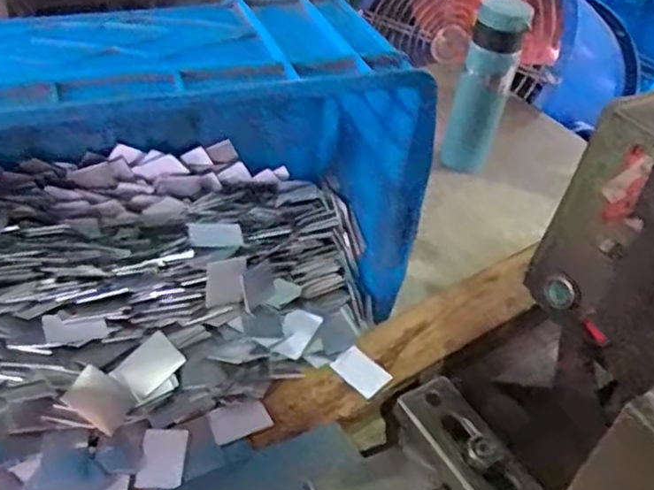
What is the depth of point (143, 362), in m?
0.56
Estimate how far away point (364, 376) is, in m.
0.60
